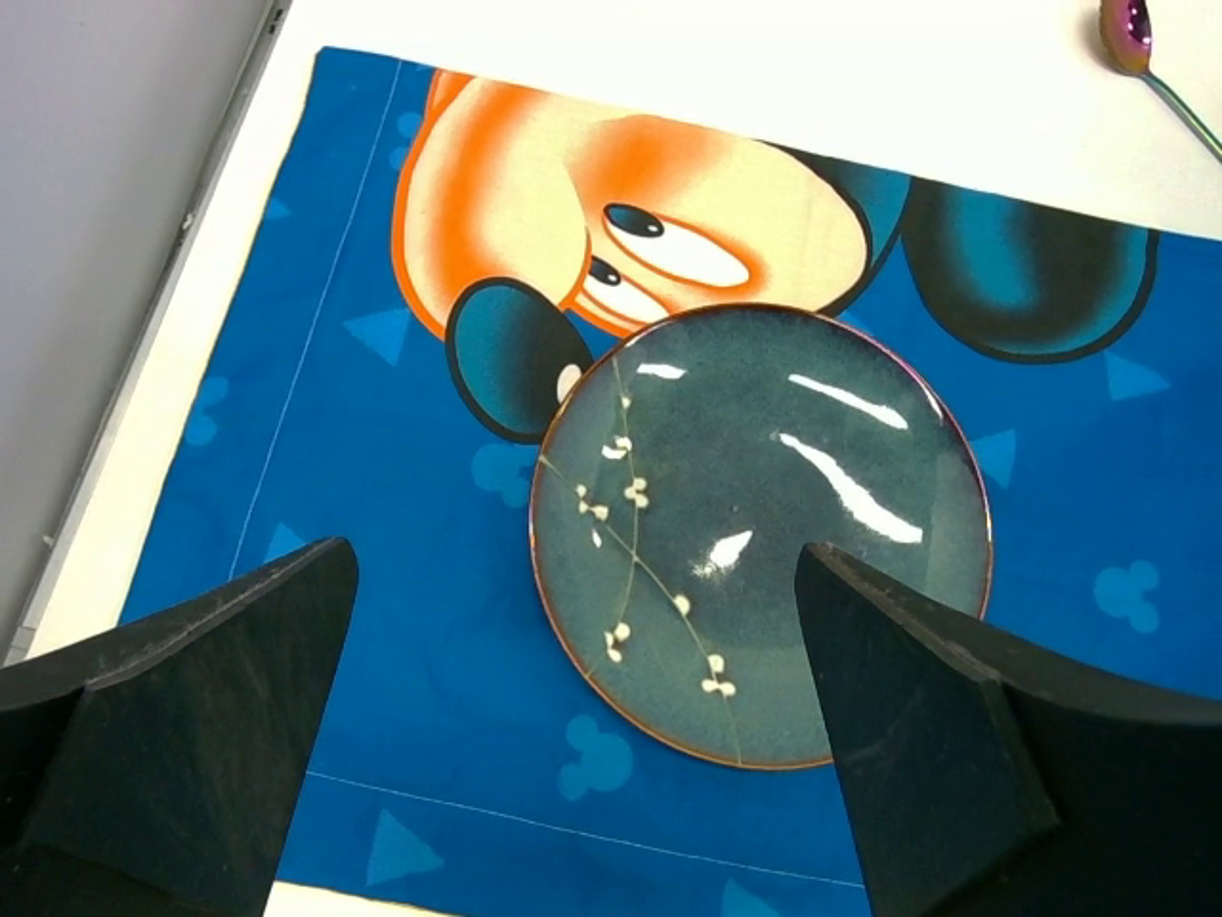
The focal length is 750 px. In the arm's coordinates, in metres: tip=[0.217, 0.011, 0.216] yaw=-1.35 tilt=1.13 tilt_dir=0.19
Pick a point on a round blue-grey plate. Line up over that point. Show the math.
Round blue-grey plate: at (762, 553)
Where the gripper would land: (565, 611)
Gap right in the image ≈ 0.094 m
Gap up in the image ≈ 0.029 m
Image right, in the arm's axes = (cos(yaw), sin(yaw)) = (cos(-1.35), sin(-1.35)) = (0.219, -0.976)
Image up, in the arm's axes = (-sin(yaw), cos(yaw)) = (0.976, 0.219)
Move = gap right × image right + gap up × image up = 0.094 × (0.219, -0.976) + 0.029 × (0.976, 0.219) = (0.049, -0.085) m
Goal = tip + move = (0.217, 0.011) + (0.049, -0.085) = (0.266, -0.074) m
Distance to move = √(0.049² + (-0.085)²) = 0.098 m
Lined up to begin with (within 0.02 m)? 0.098 ≥ 0.02, so no
